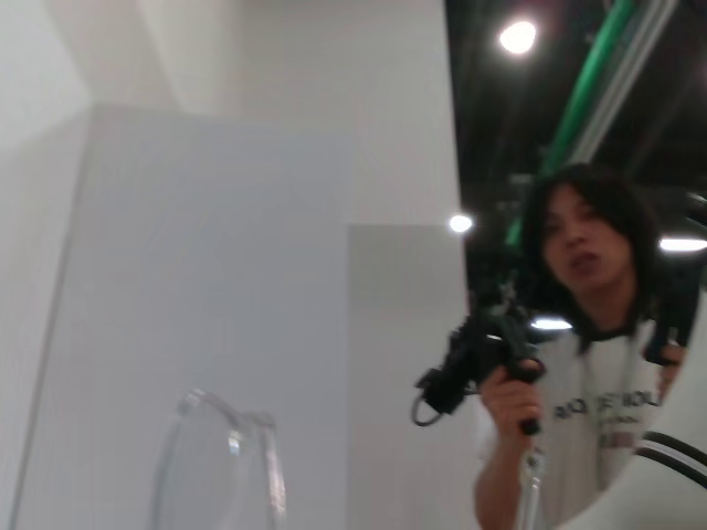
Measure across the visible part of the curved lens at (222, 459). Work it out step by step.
Real size ≈ 14.7 cm
Edge pixels: (158, 459), (280, 459)
Apparent size = 280 - 158 = 122 px
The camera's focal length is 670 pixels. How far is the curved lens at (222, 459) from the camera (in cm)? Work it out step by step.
Depth = focal length * real size / apparent size = 670 * 14.7 / 122 = 80.7 cm
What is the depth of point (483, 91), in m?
4.298
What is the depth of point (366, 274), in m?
2.241
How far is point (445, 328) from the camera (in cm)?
212.0
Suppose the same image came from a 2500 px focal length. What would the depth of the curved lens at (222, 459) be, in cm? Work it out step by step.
Depth = focal length * real size / apparent size = 2500 * 14.7 / 122 = 301.2 cm
